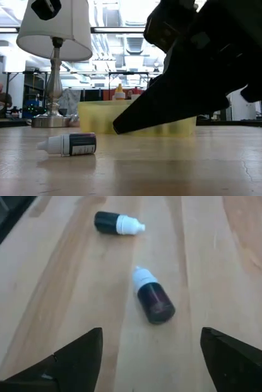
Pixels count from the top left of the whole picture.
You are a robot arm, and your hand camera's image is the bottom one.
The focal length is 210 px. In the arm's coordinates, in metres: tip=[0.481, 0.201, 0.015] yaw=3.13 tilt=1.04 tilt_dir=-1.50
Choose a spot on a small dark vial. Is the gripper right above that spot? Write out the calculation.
Small dark vial: pixel (151, 297)
Where the gripper would land: (159, 354)
Error right in the picture ≈ -0.001 m
Error up in the picture ≈ 0.032 m
Picture right, in the arm's axes = (cos(yaw), sin(yaw)) = (cos(3.13), sin(3.13)) = (-1.000, 0.012)
Picture up, in the arm's axes = (-sin(yaw), cos(yaw)) = (-0.012, -1.000)
Move = error right × picture right + error up × picture up = -0.001 × (-1.000, 0.012) + 0.032 × (-0.012, -1.000) = (0.001, -0.032) m
Goal = tip + move = (0.481, 0.201) + (0.001, -0.032) = (0.482, 0.169) m
Distance to move = √(0.001² + (-0.032)²) = 0.032 m
Lined up (within 0.02 m)? 0.032 ≥ 0.02, so no
